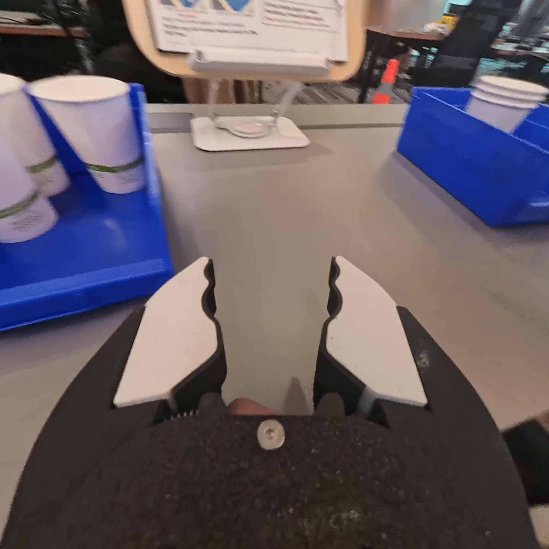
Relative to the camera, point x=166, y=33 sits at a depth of 29.6cm.
